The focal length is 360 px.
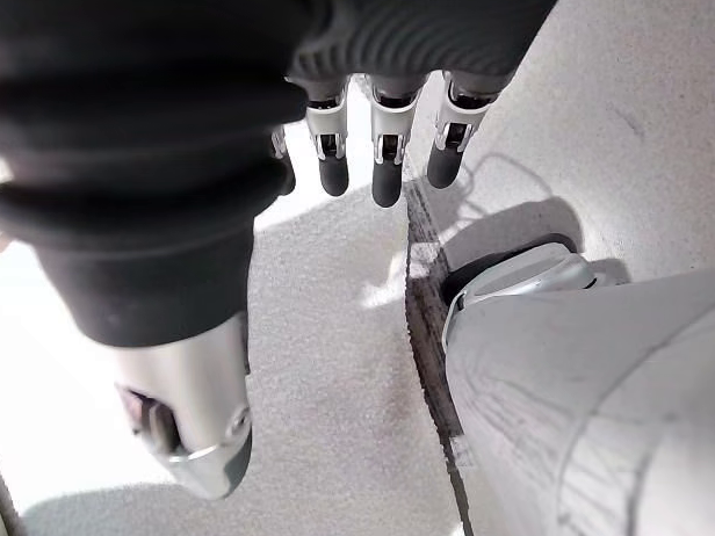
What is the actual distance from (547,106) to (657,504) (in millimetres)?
544

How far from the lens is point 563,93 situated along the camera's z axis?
545 mm

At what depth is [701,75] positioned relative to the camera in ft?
1.873

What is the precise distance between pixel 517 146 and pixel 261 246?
15.45 inches

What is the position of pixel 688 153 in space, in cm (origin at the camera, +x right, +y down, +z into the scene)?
(48.6, -16.7, 57.0)

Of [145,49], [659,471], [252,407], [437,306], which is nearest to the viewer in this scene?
[145,49]

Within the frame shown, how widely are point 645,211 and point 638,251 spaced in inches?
2.27

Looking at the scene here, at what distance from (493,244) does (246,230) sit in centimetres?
52.4

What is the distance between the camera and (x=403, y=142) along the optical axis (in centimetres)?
17.0

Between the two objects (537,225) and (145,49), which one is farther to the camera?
(537,225)

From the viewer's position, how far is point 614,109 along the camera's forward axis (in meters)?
0.554

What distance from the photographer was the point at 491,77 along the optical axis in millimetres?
96

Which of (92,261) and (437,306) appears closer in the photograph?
(92,261)

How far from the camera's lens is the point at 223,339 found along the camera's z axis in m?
0.069

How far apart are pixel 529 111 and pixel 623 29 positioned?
18.3 cm

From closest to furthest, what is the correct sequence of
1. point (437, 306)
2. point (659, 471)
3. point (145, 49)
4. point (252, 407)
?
point (145, 49)
point (659, 471)
point (252, 407)
point (437, 306)

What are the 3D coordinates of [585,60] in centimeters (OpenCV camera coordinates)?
(31.9, -29.0, 54.7)

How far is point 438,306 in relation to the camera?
0.538m

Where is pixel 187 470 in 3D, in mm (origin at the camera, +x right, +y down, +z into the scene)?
(-36, 43, 74)

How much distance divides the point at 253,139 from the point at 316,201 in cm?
33.6

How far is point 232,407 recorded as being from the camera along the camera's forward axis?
0.248 feet

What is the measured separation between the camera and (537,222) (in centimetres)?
54.7

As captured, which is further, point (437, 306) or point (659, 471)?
point (437, 306)
